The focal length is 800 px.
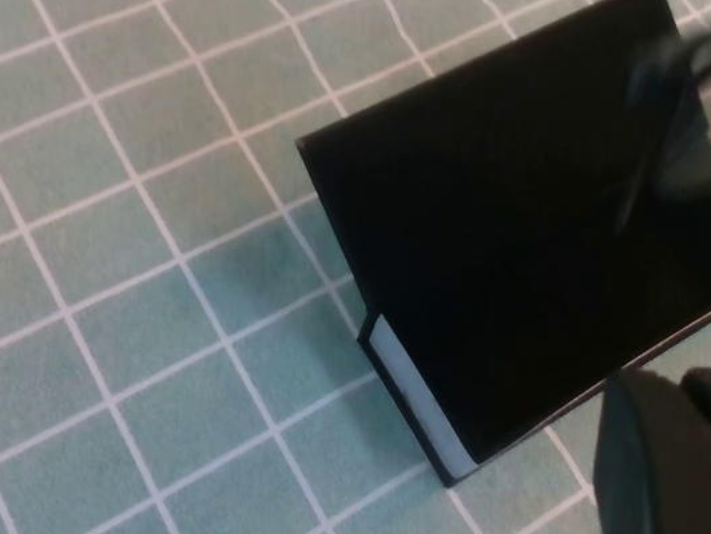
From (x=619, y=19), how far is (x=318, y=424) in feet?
0.636

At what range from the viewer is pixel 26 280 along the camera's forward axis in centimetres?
32.4

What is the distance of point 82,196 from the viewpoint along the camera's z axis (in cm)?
34.0

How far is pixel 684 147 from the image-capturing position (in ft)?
1.007

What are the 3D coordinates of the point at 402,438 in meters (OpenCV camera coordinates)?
(0.018, 0.066, 0.314)

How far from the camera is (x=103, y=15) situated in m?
0.374

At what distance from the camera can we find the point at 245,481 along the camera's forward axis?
0.303m

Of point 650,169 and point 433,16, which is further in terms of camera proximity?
point 433,16

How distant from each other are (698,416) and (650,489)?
0.74 inches

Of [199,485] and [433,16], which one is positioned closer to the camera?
[199,485]

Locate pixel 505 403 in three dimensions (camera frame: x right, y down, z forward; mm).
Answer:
(51, 46, 275)

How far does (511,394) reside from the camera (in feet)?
0.906

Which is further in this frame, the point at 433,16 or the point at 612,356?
the point at 433,16

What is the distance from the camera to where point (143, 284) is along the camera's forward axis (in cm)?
32.8

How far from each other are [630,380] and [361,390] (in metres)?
0.218

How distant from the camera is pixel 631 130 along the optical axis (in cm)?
30.7

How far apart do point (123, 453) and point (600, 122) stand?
217mm
